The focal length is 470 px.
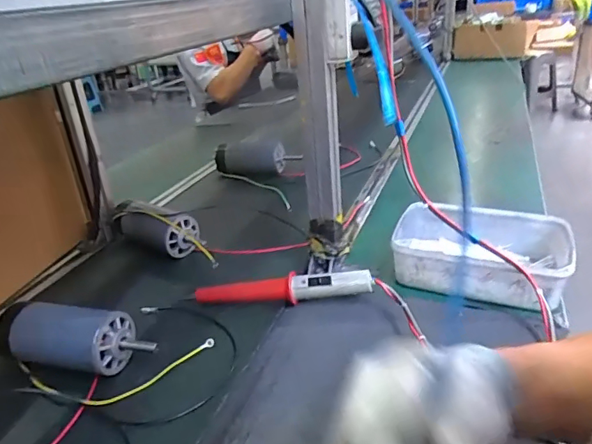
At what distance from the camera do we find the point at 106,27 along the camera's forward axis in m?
0.30

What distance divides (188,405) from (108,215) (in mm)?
488

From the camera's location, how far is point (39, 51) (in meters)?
0.26

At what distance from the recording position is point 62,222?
87.0 cm

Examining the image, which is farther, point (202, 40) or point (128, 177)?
point (128, 177)

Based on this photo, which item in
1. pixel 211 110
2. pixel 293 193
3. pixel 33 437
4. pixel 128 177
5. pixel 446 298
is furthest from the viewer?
pixel 211 110

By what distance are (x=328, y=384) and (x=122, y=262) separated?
0.47 metres

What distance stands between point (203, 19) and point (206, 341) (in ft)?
1.26

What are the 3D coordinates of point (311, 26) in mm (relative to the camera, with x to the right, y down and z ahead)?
(20, -249, 591)

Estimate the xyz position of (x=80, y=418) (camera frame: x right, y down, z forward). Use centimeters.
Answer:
(-23.5, 21.4, 51.1)

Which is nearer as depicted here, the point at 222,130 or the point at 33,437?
the point at 33,437

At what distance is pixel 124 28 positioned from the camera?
31.1cm

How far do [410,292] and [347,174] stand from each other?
1.549 feet

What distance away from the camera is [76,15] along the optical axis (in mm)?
276

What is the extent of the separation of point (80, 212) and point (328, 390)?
61.1 cm

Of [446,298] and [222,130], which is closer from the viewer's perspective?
[446,298]

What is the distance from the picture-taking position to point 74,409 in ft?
1.70

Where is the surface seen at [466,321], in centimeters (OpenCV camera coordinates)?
(21.9, 12.8, 61.3)

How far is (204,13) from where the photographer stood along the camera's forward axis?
397mm

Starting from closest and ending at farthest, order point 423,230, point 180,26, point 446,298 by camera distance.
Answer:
point 180,26 < point 446,298 < point 423,230

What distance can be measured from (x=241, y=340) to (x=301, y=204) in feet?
1.42

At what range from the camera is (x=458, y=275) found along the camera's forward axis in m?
0.62

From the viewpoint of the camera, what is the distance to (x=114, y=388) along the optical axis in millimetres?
543
